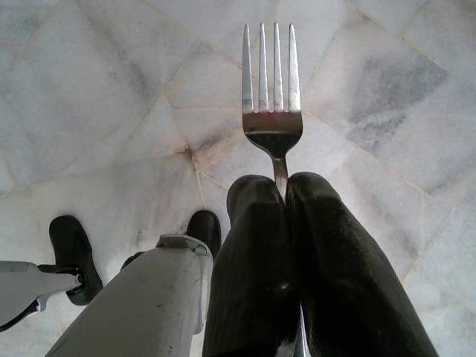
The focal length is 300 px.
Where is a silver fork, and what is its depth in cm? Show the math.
Pixel: (275, 130)
Endpoints: (242, 112), (300, 109)
Apparent size = sqrt((300 - 242)^2 + (112 - 109)^2) = 58 px
True size ≈ 2.3 cm
Distance = focal length * true size / apparent size = 300 * 2.3 / 58 = 11.9 cm
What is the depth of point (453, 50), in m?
0.647
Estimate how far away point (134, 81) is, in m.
0.650
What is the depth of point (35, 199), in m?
0.654
